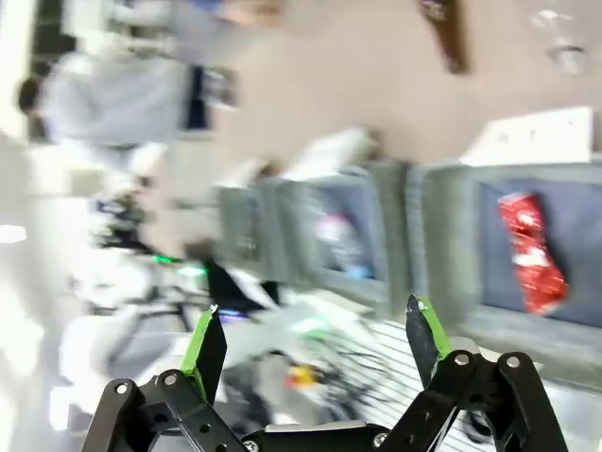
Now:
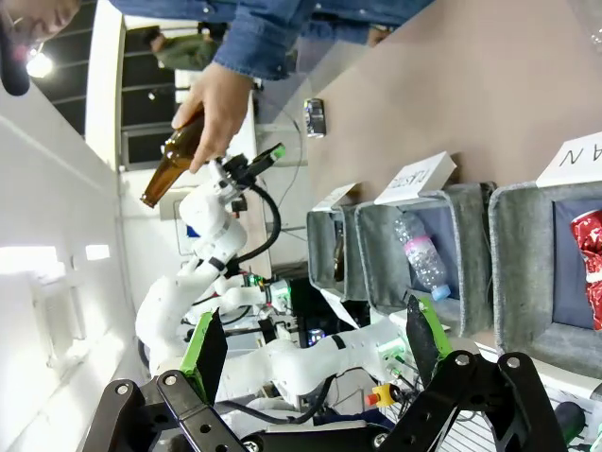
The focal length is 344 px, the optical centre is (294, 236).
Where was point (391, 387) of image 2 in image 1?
[312, 368]
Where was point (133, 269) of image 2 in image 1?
[46, 252]
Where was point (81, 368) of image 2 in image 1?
[2, 360]
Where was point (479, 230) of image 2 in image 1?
[400, 209]
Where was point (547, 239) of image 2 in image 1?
[473, 220]
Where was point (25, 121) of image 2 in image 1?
out of view
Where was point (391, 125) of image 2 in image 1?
[310, 101]
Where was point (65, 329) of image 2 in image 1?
out of view
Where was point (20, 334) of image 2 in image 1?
out of view
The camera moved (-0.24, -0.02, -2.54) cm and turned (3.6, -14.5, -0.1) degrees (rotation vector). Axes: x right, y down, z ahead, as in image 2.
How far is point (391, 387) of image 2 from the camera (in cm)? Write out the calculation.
Match in image 1: (312, 368)
Lens distortion: too large to triangulate
Estimated depth ≈ 90.6 cm
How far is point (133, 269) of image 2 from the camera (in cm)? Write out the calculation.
Match in image 1: (46, 252)
Lens distortion: too large to triangulate
Estimated depth ≈ 439.0 cm
